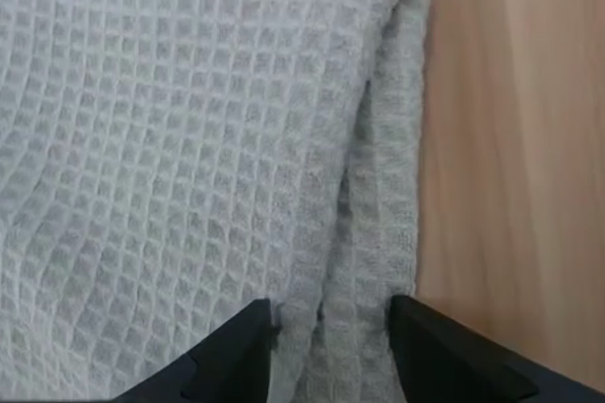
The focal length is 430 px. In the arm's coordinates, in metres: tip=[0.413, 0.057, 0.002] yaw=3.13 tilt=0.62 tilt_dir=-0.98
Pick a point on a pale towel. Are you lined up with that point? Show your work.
Pale towel: at (354, 286)
Spot straight below the gripper: (334, 316)
Offset right in the image ≈ 0.006 m
Offset up in the image ≈ 0.008 m
Image right, in the arm's axes = (cos(yaw), sin(yaw)) = (cos(3.13), sin(3.13)) = (-1.000, 0.012)
Image up, in the arm's axes = (-sin(yaw), cos(yaw)) = (-0.012, -1.000)
Move = offset right × image right + offset up × image up = 0.006 × (-1.000, 0.012) + 0.008 × (-0.012, -1.000) = (-0.006, -0.008) m
Target = tip + move = (0.413, 0.057) + (-0.006, -0.008) = (0.407, 0.049) m
Distance to move = √((-0.006)² + (-0.008)²) = 0.010 m
Lined up (within 0.02 m)? 0.010 < 0.02, so yes
